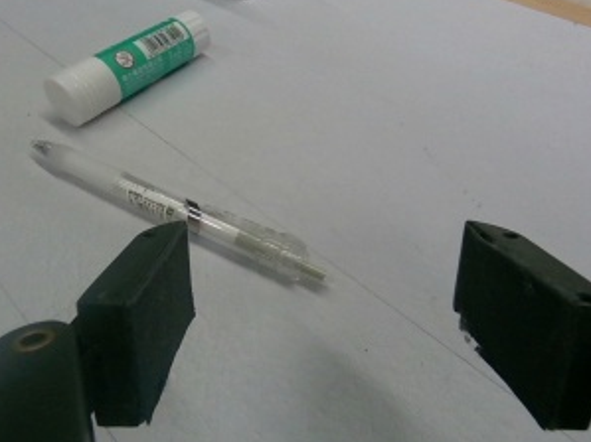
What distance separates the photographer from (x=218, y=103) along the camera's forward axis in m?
0.233

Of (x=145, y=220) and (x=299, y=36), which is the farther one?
(x=299, y=36)

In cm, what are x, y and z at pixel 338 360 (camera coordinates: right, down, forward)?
(1.4, 4.6, 14.2)

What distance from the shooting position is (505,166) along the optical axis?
21.1 cm

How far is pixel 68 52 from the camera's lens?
262mm

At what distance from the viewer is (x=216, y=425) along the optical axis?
0.414ft

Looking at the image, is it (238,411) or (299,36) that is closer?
(238,411)

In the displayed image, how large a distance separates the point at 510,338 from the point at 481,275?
0.047ft

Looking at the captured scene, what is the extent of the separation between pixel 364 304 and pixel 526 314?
0.271 ft

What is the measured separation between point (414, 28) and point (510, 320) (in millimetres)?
274

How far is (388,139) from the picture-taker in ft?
0.722

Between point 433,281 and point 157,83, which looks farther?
point 157,83

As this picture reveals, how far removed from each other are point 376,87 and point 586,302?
206mm

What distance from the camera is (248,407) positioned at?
0.130 meters

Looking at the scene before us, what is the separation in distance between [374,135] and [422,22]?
0.142m

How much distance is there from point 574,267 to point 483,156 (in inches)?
2.69

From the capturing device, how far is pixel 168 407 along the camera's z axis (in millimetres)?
129

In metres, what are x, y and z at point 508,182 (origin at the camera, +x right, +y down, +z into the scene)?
(0.101, -0.018, 0.204)

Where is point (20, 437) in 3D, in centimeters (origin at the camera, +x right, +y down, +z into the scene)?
(-3.1, 2.4, 4.7)

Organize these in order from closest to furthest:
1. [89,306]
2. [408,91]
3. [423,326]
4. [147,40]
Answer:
[89,306] < [423,326] < [147,40] < [408,91]

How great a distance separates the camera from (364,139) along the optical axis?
8.63 inches

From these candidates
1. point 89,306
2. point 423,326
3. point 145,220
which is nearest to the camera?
point 89,306

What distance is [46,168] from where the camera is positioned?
0.638 feet
